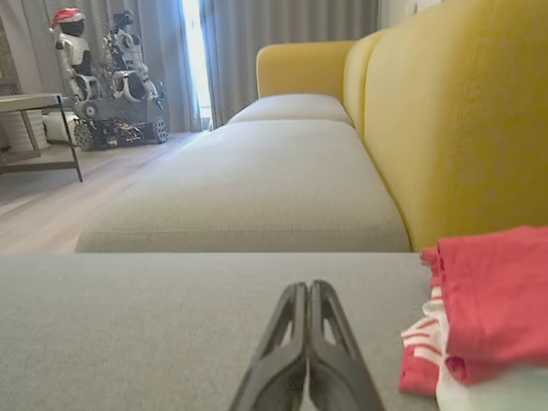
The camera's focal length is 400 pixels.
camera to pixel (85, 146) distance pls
about 335.3cm

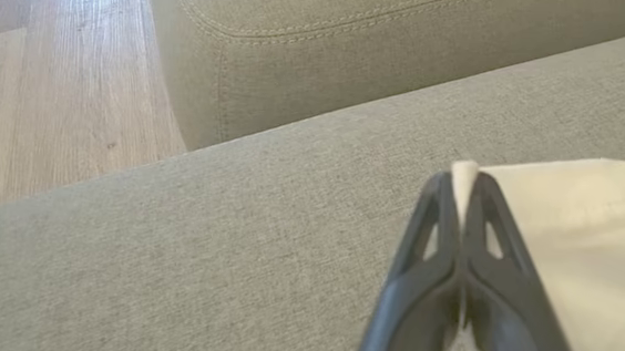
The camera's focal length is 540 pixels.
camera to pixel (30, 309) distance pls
about 24.6cm

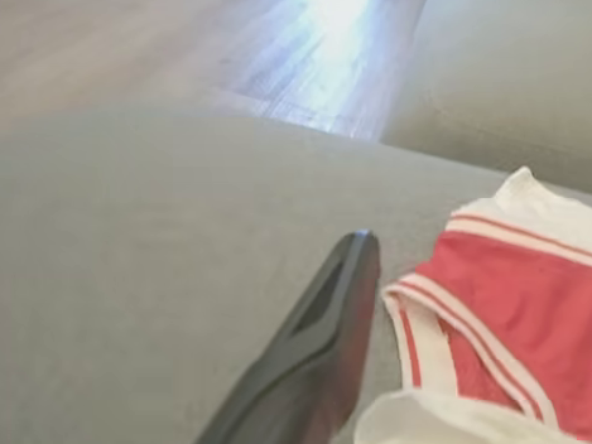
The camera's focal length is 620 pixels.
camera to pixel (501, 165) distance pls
about 59.0cm

